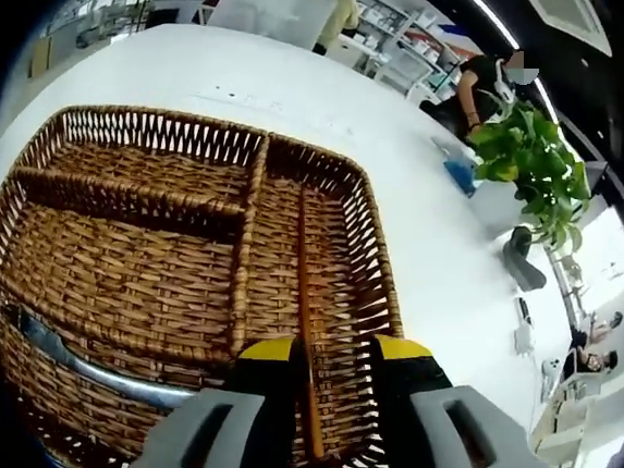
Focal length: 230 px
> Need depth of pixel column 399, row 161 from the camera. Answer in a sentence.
The depth at pixel column 399, row 161 is 38.1 cm.
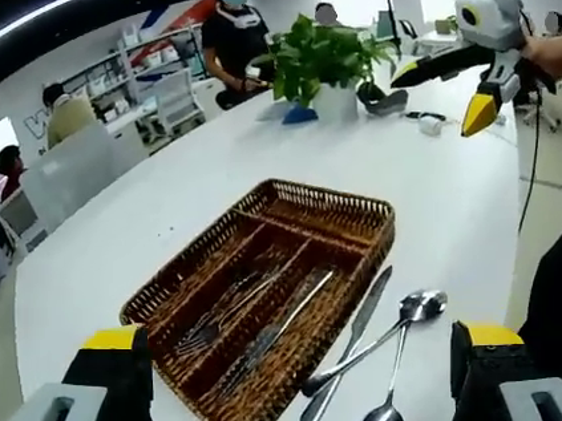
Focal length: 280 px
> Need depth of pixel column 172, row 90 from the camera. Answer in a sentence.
The depth at pixel column 172, row 90 is 248.0 cm.
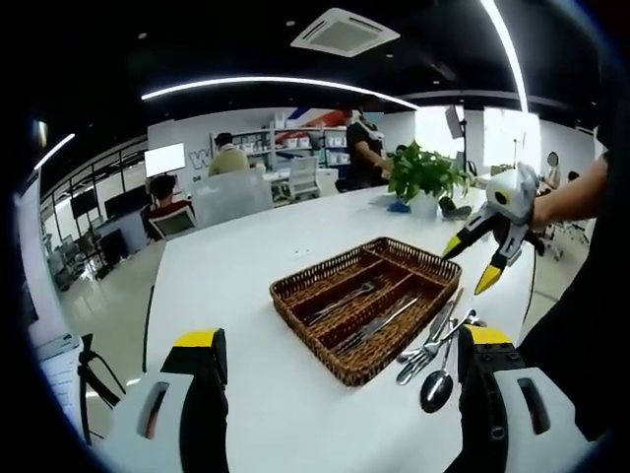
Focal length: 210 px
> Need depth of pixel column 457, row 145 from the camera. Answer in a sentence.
The depth at pixel column 457, row 145 is 407.5 cm.
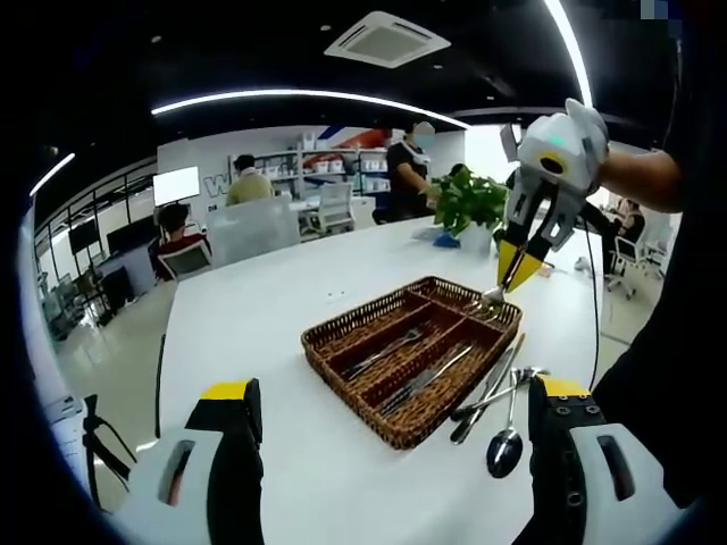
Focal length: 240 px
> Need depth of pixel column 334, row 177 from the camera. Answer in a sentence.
The depth at pixel column 334, row 177 is 482.4 cm.
